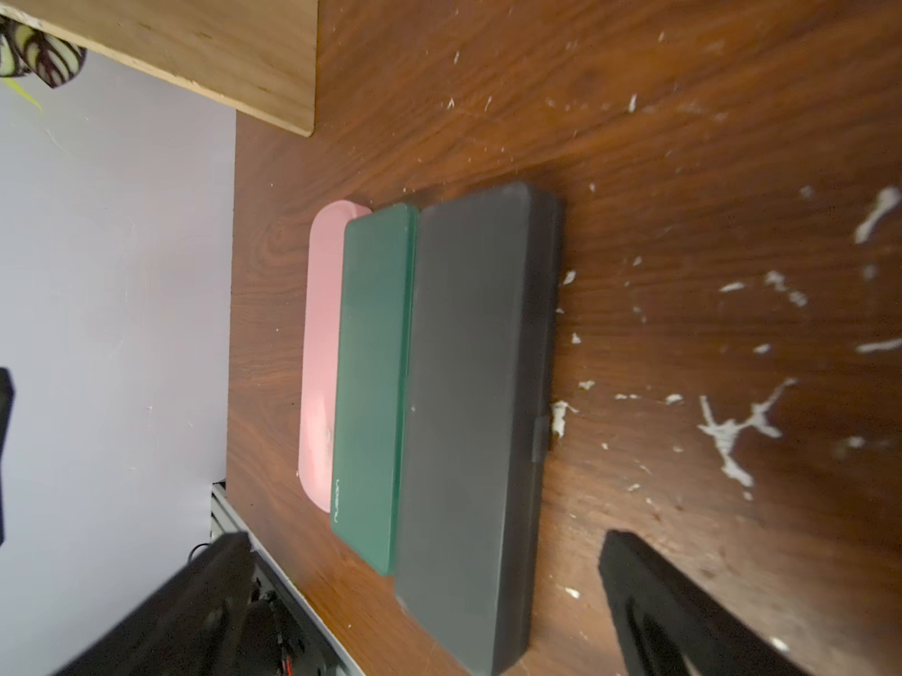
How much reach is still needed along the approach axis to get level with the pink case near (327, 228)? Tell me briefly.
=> 0.25 metres forward.
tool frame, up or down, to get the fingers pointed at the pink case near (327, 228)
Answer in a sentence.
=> The gripper should go up.
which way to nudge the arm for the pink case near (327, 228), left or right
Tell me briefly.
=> left
